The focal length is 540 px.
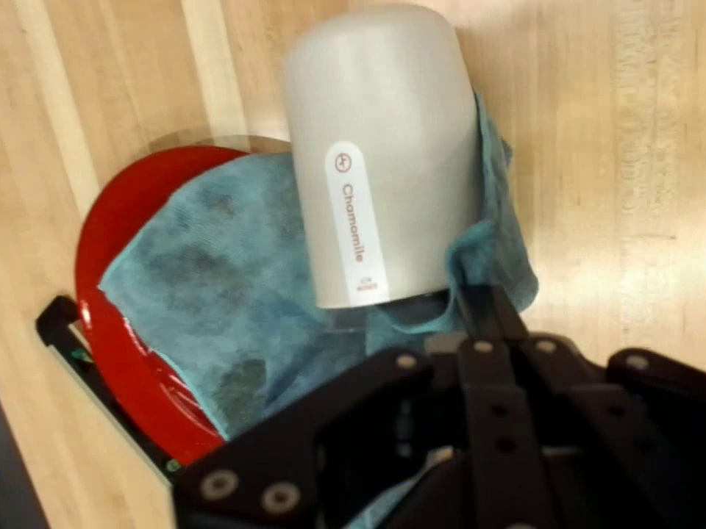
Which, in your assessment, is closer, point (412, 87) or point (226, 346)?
point (412, 87)

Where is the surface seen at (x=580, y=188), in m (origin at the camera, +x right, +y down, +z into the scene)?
(0.121, -0.040, 0.279)

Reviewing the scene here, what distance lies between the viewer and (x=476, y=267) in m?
0.168

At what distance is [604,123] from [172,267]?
0.870 ft

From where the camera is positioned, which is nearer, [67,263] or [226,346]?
[226,346]

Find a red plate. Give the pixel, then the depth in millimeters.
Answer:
(107, 256), 390 millimeters

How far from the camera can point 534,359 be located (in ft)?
0.393

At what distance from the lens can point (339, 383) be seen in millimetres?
110

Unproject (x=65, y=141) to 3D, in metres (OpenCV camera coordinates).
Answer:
(-0.205, -0.088, 0.401)

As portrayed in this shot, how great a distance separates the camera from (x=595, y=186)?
276 mm

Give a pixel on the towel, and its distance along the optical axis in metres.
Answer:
[210, 286], 0.365 metres

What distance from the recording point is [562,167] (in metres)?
0.279

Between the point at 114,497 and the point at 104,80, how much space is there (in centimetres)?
38.1

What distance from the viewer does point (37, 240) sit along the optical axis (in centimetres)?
44.8

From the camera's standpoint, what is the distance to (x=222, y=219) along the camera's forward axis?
343mm

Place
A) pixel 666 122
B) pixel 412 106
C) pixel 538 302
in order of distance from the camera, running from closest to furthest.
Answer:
pixel 412 106 → pixel 666 122 → pixel 538 302

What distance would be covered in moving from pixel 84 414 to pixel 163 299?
0.214 m

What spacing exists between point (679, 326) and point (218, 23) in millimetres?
314

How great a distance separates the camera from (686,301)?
0.906ft
